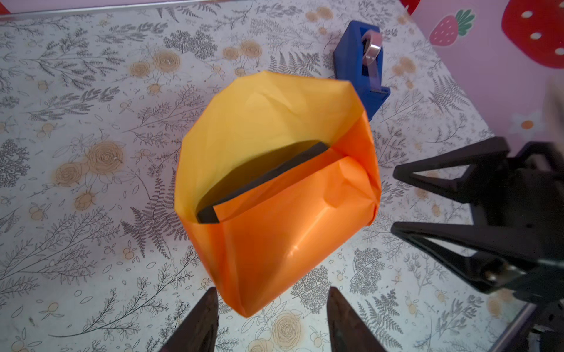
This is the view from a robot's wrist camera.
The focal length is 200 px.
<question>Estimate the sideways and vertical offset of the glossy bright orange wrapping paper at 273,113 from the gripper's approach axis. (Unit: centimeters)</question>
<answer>0.1 to the left, then 6.5 up</answer>
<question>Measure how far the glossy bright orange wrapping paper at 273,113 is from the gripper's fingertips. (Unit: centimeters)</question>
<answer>11.0</answer>
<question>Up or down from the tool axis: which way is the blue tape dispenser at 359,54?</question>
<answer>up</answer>
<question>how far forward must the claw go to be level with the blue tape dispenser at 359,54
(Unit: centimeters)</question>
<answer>31.5</answer>
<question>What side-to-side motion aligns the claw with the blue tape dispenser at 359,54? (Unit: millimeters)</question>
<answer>138 to the right</answer>
